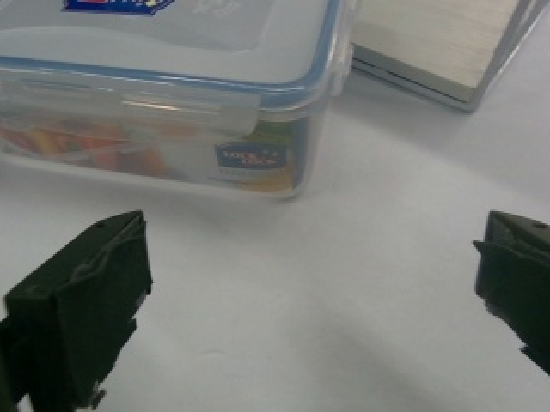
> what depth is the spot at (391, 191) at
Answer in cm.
18.1cm
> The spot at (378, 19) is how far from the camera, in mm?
245mm
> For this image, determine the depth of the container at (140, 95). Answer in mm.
135mm
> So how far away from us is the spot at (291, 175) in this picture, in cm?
17.0cm
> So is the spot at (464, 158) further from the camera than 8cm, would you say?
yes
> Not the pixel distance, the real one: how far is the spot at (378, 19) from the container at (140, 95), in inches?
7.1in
